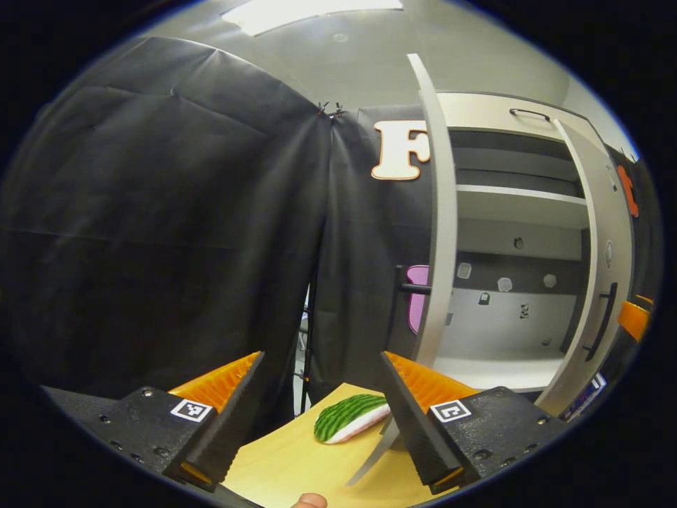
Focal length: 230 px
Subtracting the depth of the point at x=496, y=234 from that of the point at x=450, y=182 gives -15.3 inches.
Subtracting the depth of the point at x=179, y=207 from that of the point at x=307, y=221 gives 14.5 inches.
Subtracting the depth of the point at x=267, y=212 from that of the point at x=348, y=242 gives 9.3 inches.
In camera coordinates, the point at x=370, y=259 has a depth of 30.9 inches.
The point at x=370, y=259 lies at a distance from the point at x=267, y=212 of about 15.6 inches.
